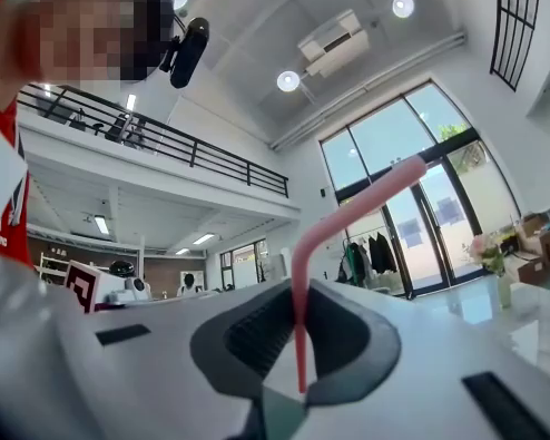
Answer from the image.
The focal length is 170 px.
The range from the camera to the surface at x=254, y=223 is 4.97 m.
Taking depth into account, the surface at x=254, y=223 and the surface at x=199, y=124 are 2.98 m apart.
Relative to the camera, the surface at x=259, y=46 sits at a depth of 2.75 m.
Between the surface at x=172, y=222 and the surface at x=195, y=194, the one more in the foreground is the surface at x=195, y=194.
